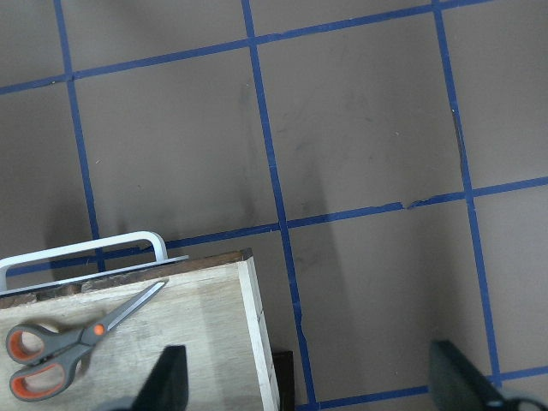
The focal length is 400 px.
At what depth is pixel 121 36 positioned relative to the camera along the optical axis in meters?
0.51

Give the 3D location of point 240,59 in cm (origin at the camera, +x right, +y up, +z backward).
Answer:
(-5.0, 18.3, -50.4)

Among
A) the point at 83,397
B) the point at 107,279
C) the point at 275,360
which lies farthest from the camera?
the point at 275,360

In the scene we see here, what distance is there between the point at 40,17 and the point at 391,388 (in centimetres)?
66.0

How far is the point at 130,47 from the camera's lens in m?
0.51

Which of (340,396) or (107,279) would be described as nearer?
(107,279)

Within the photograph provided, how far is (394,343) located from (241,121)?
1.131 feet

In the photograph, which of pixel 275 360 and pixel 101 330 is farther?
pixel 275 360

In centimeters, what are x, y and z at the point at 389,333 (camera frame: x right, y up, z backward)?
(14.0, -16.7, -50.4)

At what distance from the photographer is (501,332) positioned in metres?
0.50

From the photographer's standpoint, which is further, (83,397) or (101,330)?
(83,397)

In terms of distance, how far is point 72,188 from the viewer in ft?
1.69

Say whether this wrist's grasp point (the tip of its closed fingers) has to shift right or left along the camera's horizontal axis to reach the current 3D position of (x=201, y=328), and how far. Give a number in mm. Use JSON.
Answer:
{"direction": "left", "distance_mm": 82}

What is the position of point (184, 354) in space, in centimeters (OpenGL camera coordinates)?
(-3.4, -5.4, -14.1)

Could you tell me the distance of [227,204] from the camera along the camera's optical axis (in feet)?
1.67

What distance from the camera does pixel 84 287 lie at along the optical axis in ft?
1.10

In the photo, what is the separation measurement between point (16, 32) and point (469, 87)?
0.59m

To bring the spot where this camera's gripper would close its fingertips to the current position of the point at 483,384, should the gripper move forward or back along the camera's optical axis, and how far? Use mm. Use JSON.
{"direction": "back", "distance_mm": 47}

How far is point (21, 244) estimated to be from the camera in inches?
20.43

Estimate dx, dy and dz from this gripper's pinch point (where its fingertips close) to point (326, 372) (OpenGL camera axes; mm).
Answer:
(50, -158, -348)

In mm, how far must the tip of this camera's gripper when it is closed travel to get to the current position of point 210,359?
231

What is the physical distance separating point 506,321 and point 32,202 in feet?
2.06

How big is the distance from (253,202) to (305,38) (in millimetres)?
219

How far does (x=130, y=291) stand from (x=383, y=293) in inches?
12.10

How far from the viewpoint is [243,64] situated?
0.50 meters

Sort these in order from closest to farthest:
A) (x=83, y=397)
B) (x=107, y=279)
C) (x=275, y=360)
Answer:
1. (x=107, y=279)
2. (x=83, y=397)
3. (x=275, y=360)

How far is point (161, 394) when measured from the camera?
0.11m
